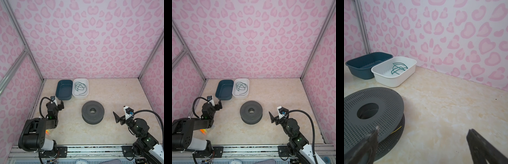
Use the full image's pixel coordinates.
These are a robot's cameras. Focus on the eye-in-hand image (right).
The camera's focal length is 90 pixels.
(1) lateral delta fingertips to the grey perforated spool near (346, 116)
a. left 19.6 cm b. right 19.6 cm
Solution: a
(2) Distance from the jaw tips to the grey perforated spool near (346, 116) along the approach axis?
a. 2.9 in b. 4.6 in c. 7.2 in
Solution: b
